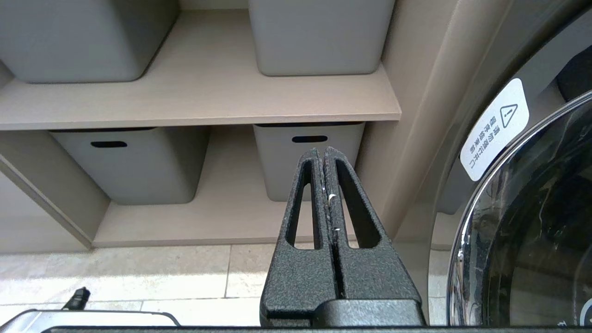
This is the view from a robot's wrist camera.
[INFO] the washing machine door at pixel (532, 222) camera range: 28 centimeters
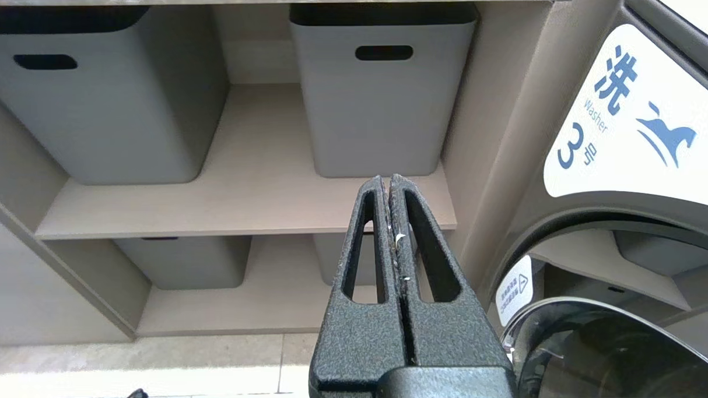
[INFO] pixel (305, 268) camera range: 104 centimeters
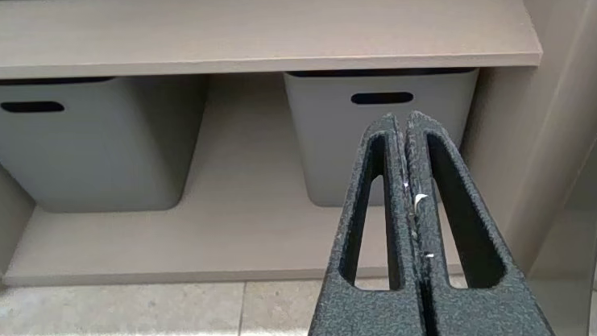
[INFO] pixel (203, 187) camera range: 92 centimeters
